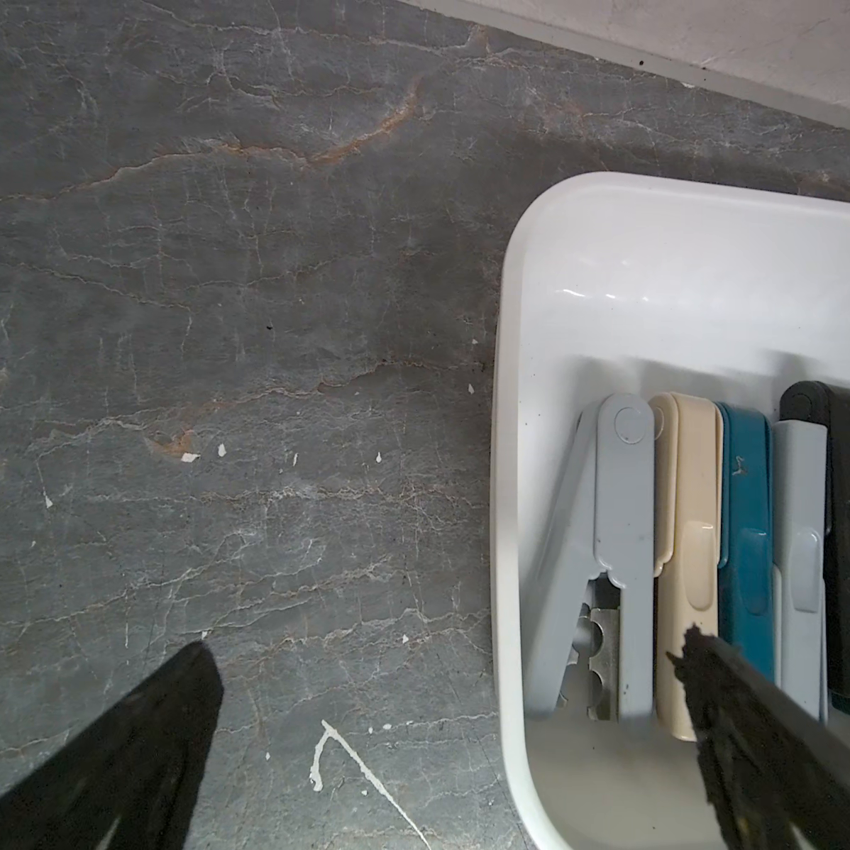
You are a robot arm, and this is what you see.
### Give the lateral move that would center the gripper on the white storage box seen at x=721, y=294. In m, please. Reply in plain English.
Something like 0.151 m to the right.

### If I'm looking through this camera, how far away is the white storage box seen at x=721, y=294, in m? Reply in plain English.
Close to 0.268 m.

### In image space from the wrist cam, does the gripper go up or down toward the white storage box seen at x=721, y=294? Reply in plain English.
Up from the camera's view.

